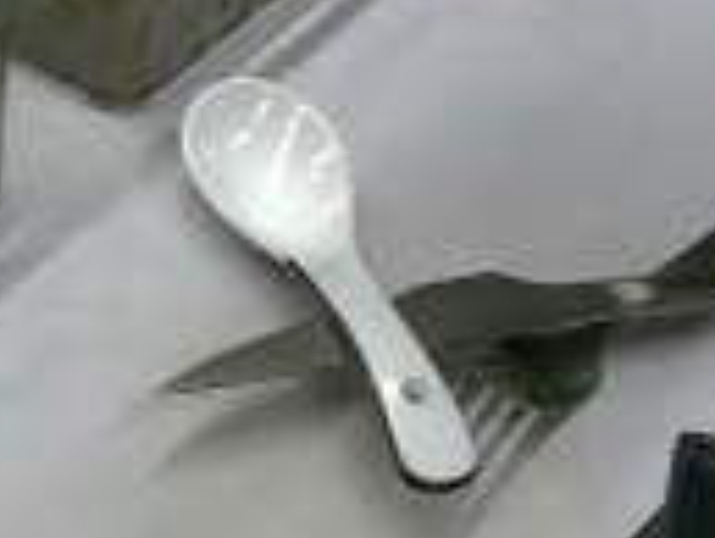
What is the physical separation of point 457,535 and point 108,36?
162 mm

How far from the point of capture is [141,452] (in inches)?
9.80

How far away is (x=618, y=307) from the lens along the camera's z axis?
0.300 m

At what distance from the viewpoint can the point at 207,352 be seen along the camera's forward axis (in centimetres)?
27.6

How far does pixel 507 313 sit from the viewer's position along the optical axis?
0.289m

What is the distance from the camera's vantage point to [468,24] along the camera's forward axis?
0.413 meters

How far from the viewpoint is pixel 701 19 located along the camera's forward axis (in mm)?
450

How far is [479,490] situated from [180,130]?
0.135 m

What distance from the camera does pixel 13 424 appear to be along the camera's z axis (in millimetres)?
246

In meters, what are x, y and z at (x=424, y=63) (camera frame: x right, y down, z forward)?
(0.018, -0.062, 0.390)

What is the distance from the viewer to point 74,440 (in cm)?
24.7

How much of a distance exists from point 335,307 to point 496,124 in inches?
4.98

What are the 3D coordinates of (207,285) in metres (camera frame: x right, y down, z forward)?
(-0.037, 0.004, 0.292)

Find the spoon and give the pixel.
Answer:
[307, 219]
